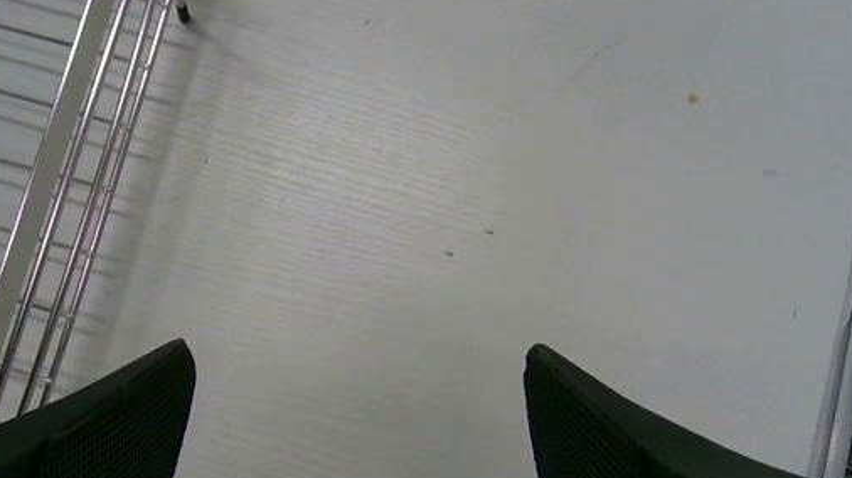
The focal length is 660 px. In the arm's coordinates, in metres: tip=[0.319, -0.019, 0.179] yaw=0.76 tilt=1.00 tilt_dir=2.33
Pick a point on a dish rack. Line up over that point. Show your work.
Dish rack: pixel (2, 46)
Going straight down, the gripper lands at: (373, 359)
Error right in the image ≈ -0.189 m
Error up in the image ≈ 0.156 m
Image right, in the arm's axes = (cos(yaw), sin(yaw)) = (cos(0.76), sin(0.76)) = (0.725, 0.689)
Image up, in the arm's axes = (-sin(yaw), cos(yaw)) = (-0.689, 0.725)
Move = error right × image right + error up × image up = -0.189 × (0.725, 0.689) + 0.156 × (-0.689, 0.725) = (-0.245, -0.017) m
New position = tip + move = (0.319, -0.019) + (-0.245, -0.017) = (0.074, -0.036) m
Distance to move = √((-0.245)² + (-0.017)²) = 0.246 m
Lined up already (within 0.02 m)? 0.246 ≥ 0.02, so no
